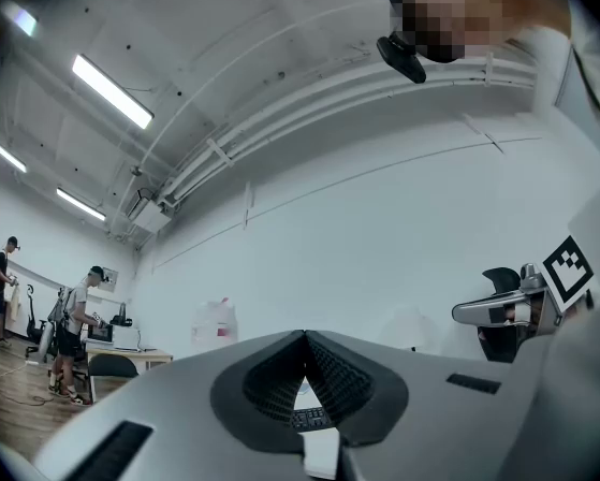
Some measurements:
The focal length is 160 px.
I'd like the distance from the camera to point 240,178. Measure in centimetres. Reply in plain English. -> Somewhere near 221.0 cm.
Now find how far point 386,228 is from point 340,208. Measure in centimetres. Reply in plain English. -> They're about 37.6 cm apart.
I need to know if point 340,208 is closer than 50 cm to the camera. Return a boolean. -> False
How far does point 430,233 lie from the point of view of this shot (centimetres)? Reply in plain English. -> 81.3 cm or so.
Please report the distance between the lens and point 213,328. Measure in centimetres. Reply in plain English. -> Point 213,328 sits about 103.3 cm away.
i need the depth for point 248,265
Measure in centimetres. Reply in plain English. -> I'd say 140.0 cm.
